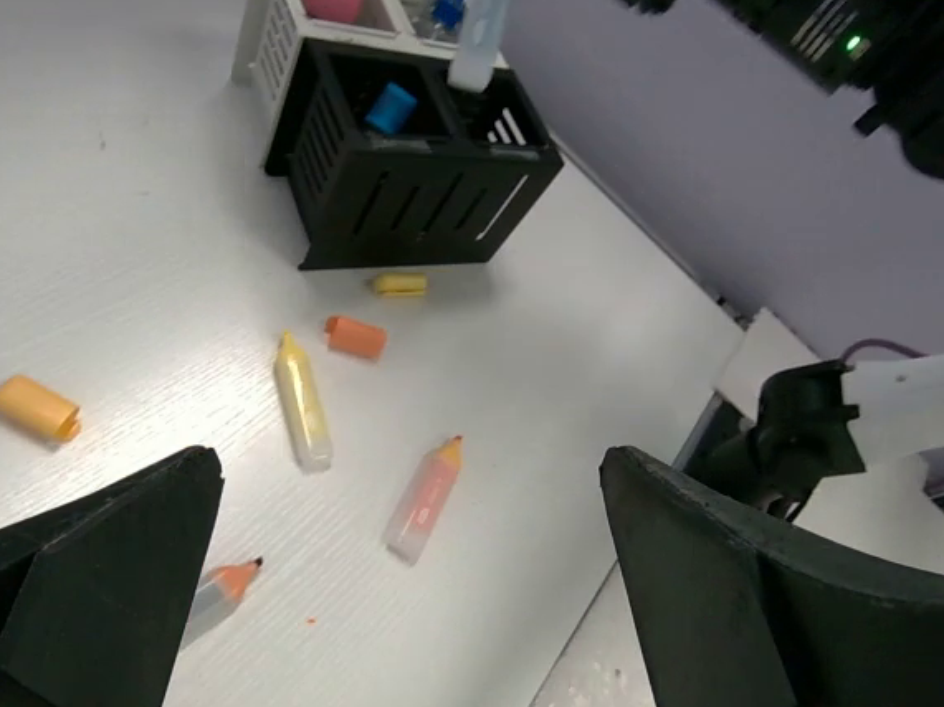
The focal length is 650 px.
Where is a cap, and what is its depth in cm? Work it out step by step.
Position in the image: (357, 337)
Edges: (324, 329), (383, 344)
Apparent span = sqrt((383 - 324)^2 + (344 - 329)^2) = 61 px
Real span ≈ 4.6 cm
Distance from the camera = focal length * real span / apparent span = 650 * 4.6 / 61 = 49.0 cm
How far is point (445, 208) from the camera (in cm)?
50.8
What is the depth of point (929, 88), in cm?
28.7
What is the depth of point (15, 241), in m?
0.422
